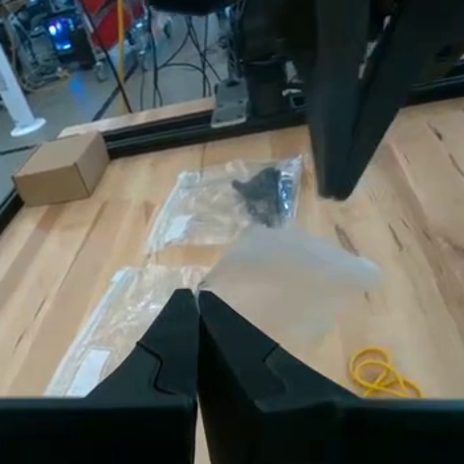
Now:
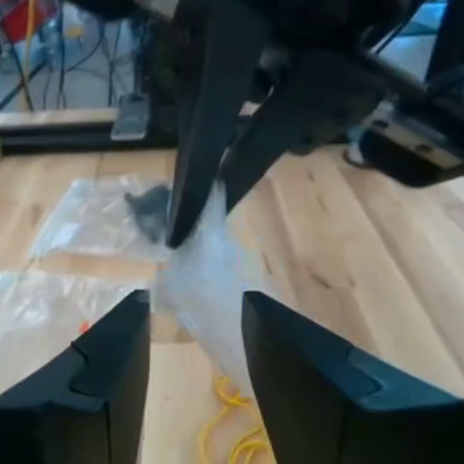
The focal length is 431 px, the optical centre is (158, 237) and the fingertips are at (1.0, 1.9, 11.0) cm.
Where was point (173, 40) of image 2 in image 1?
[271, 2]
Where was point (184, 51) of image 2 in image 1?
[290, 2]
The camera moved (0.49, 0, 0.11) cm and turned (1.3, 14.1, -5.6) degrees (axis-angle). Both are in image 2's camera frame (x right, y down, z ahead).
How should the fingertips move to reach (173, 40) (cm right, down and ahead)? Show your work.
Same point in image 1: (271, 2)
Lens distortion: too large to triangulate
Depth ≈ 15.5 cm
Right of the camera = (x - centre x) · depth / focal length = (173 - 158) · 15.5 / 431 = 0.5 cm
Down from the camera = (y - centre y) · depth / focal length = (40 - 237) · 15.5 / 431 = -7.1 cm
From the fingertips = (right, down, depth) - fingertips = (0.5, -7.1, 15.5) - (1.0, 1.9, 11.0) = (-0.5, -9.0, 4.5) cm
Would the fingertips close on that exact spot? no
